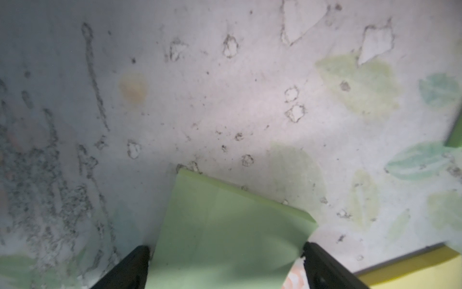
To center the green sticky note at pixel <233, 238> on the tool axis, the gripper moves 0.4 cm right and 1.3 cm up.
